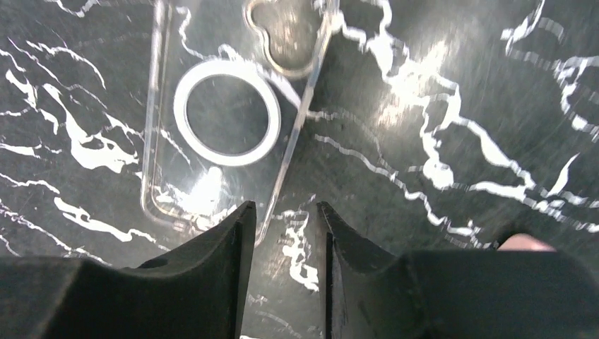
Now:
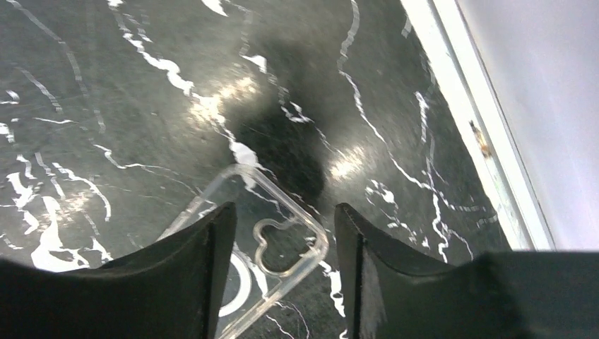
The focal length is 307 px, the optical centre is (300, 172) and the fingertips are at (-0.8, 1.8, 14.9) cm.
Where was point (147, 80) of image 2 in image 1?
out of view
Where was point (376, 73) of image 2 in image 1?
out of view
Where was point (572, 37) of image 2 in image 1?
out of view
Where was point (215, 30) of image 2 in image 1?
out of view
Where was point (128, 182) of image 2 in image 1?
[95, 29]
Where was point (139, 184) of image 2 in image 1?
[106, 26]
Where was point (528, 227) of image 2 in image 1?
out of view
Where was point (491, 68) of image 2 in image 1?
out of view
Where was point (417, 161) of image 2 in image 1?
out of view
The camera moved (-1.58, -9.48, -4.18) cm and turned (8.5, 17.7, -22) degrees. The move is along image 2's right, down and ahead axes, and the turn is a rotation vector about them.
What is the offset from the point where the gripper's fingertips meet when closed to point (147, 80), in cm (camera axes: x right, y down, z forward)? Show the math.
In image 1: out of view, so can't triangulate
Depth by eye ≈ 15.2 cm
Right of the camera = (x - centre x) × depth / focal length = (147 - 300) × 15.2 / 307 = -7.6 cm
Down from the camera = (y - centre y) × depth / focal length = (80 - 172) × 15.2 / 307 = -4.6 cm
Offset = (right, down, depth) - fingertips = (-7.6, -4.6, 15.2) - (-0.8, 1.8, 14.9) = (-6.8, -6.4, 0.3) cm
Between the fingers? no
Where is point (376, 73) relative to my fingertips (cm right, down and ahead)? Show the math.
In image 1: out of view, so can't triangulate
Depth by eye ≈ 16.0 cm
Right of the camera = (x - centre x) × depth / focal length = (376 - 300) × 16.0 / 307 = 4.0 cm
Down from the camera = (y - centre y) × depth / focal length = (73 - 172) × 16.0 / 307 = -5.2 cm
Offset = (right, down, depth) - fingertips = (4.0, -5.2, 16.0) - (-0.8, 1.8, 14.9) = (4.8, -7.0, 1.1) cm
Between the fingers? no
